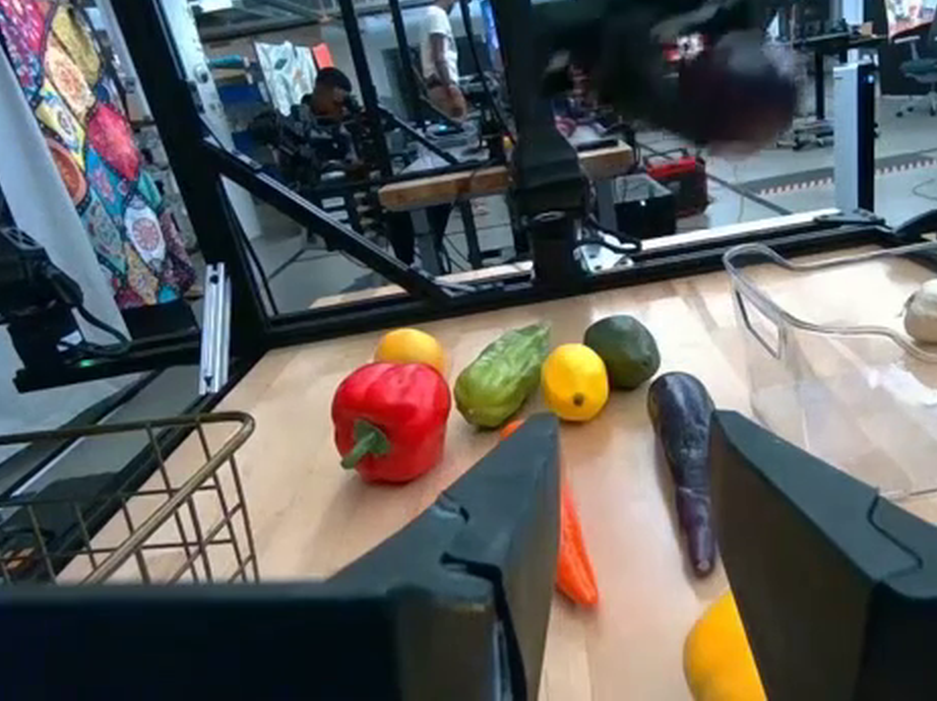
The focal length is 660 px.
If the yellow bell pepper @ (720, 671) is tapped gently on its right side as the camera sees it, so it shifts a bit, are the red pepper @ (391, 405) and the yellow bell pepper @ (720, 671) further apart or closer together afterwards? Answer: closer together
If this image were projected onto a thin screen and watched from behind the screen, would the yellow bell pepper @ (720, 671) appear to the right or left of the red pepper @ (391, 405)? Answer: left
